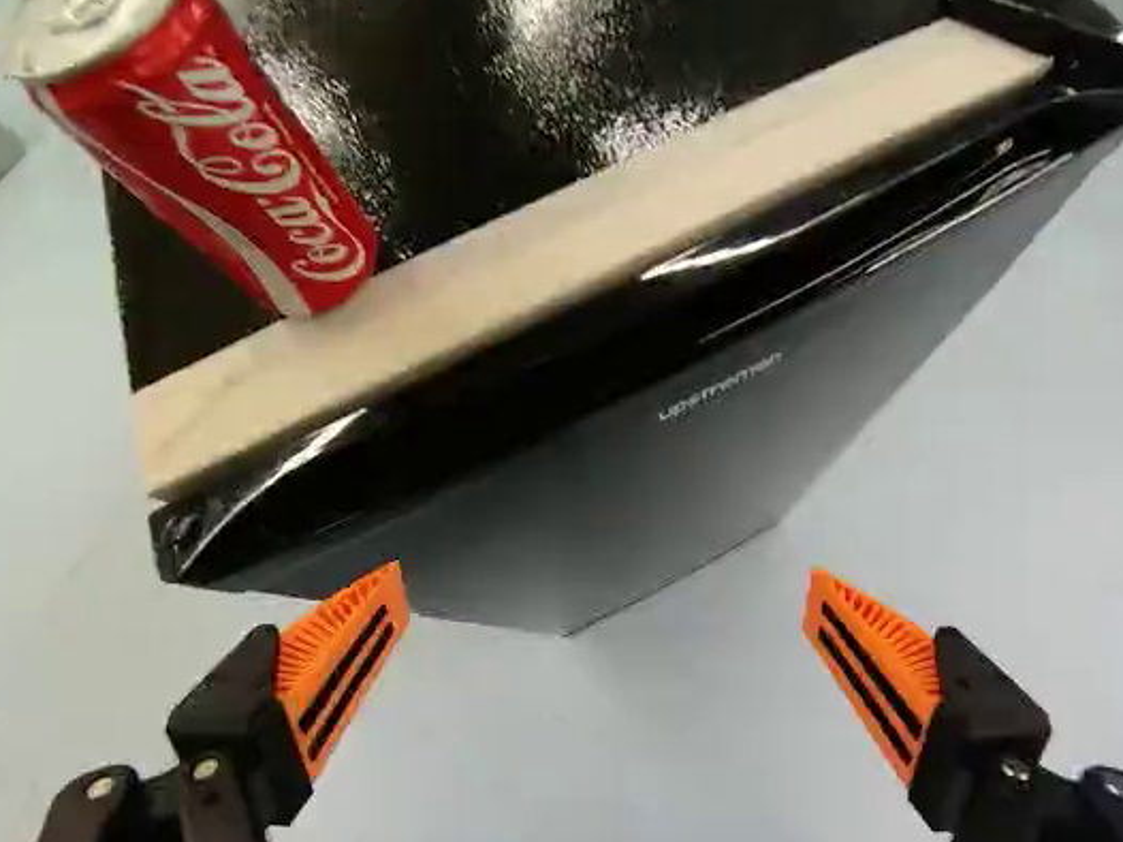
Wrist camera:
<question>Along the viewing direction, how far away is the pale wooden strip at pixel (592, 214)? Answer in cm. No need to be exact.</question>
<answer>22 centimetres</answer>
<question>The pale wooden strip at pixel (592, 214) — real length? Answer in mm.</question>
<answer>439 millimetres</answer>
